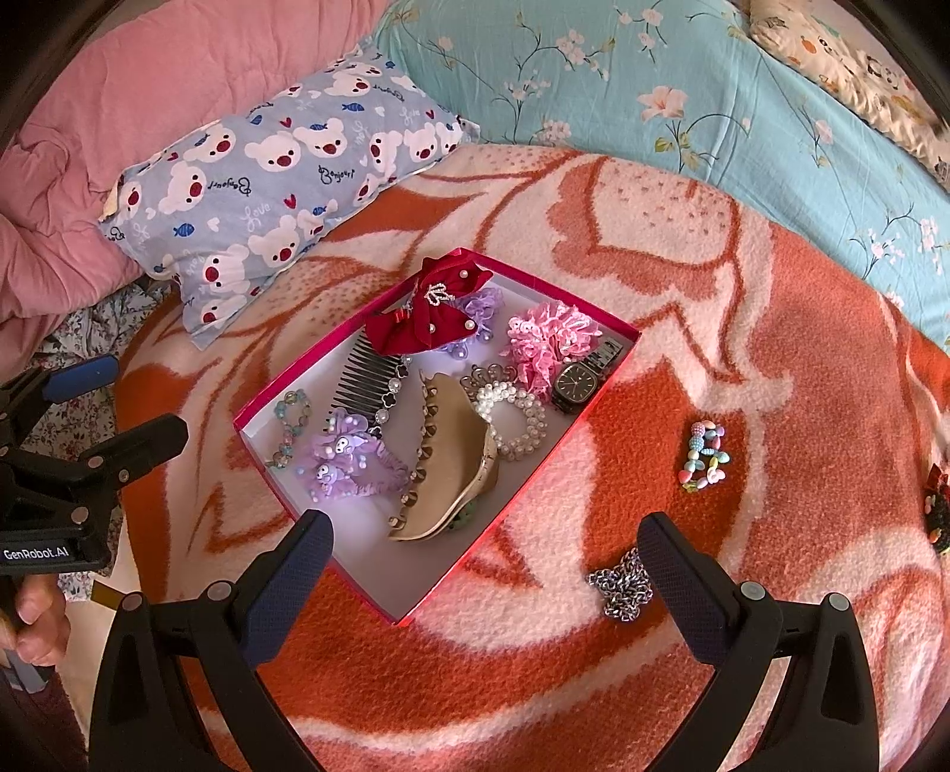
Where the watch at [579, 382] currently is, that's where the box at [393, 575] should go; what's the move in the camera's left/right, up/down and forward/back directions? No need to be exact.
Right 126 millimeters, up 123 millimeters, forward 54 millimeters

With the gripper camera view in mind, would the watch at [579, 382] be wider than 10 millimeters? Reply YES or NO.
YES

